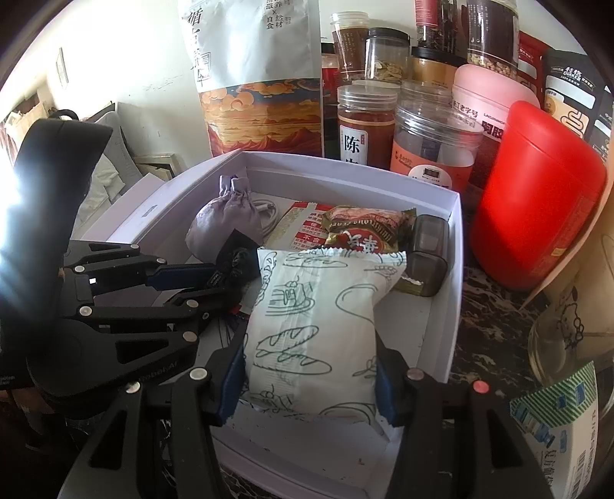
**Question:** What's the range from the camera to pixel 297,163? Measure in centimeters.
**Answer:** 21.8 centimeters

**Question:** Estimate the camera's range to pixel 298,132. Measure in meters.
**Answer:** 0.215 meters

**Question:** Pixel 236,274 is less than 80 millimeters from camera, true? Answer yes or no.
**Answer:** no

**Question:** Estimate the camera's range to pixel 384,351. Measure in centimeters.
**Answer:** 9.0 centimeters

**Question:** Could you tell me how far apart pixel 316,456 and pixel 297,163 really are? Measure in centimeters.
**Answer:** 24.3 centimeters

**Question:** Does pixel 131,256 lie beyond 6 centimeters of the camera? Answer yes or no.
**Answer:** yes

